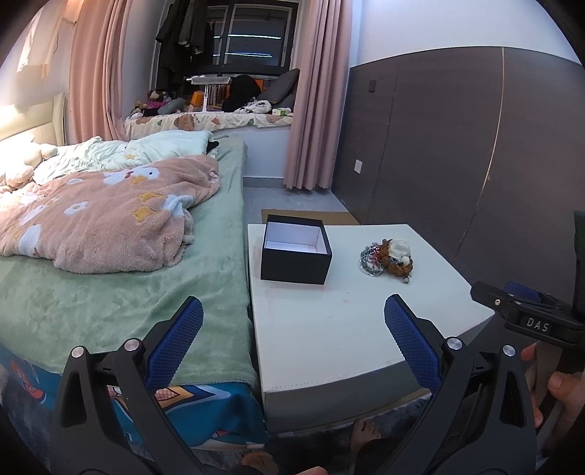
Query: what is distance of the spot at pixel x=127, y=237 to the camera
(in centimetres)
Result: Estimated at 30 cm.
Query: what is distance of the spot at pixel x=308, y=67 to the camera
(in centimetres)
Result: Estimated at 137 cm.
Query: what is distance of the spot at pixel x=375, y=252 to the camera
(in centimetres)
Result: Estimated at 43 cm.
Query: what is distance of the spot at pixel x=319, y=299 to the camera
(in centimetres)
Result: Estimated at 33 cm.
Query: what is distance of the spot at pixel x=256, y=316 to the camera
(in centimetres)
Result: Estimated at 29 cm.
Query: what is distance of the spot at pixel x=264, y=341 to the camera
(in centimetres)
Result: Estimated at 25 cm.
